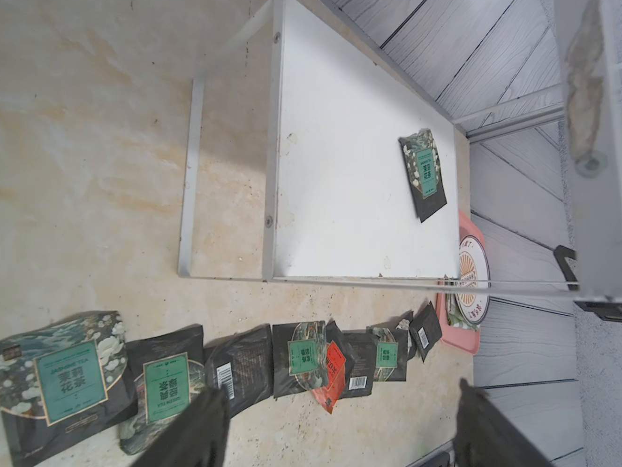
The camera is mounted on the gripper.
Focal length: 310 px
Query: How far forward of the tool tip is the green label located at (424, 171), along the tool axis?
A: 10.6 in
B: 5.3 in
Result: A: 10.6 in
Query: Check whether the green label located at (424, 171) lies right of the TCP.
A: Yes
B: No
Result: A: Yes
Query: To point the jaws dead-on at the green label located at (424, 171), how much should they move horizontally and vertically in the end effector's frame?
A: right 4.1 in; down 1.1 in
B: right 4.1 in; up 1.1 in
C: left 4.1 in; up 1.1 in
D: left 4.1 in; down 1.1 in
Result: A: right 4.1 in; down 1.1 in
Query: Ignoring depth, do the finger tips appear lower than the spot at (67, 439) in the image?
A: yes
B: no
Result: B: no
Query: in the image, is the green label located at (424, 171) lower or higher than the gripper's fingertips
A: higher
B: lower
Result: A: higher
